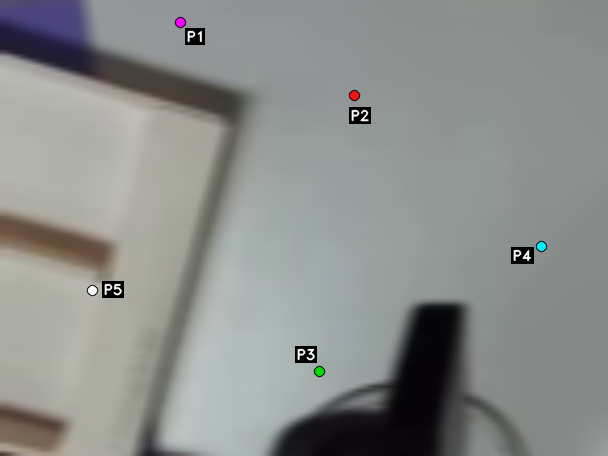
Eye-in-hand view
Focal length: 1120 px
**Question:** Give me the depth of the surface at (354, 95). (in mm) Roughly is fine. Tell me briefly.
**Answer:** 572 mm, roughly.

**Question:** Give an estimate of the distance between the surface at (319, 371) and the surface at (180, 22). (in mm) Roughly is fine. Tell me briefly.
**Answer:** ~190 mm

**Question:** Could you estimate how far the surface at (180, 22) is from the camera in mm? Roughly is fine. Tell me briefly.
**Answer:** Around 570 mm.

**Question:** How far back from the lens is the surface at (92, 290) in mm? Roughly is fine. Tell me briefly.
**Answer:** 590 mm.

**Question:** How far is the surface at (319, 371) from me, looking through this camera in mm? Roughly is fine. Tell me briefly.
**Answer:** Estimated at 601 mm.

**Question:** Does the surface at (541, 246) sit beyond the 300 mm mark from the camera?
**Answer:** Yes

